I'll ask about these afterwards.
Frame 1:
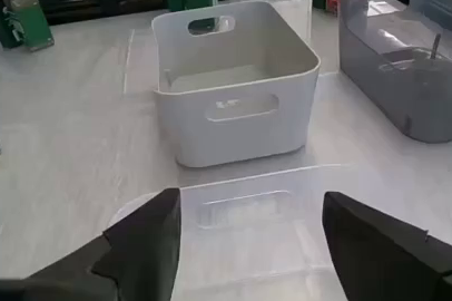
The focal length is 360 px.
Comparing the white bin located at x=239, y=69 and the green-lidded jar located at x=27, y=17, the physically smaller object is the green-lidded jar.
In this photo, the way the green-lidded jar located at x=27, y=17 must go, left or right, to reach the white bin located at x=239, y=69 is right.
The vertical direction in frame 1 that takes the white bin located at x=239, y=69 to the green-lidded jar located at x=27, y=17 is up.
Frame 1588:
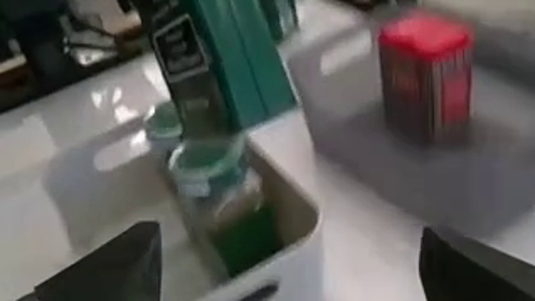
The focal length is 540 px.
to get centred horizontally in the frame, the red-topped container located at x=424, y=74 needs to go left.
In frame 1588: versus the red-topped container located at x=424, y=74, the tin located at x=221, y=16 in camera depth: closer
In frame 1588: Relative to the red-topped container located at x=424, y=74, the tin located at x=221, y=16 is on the left in the image.
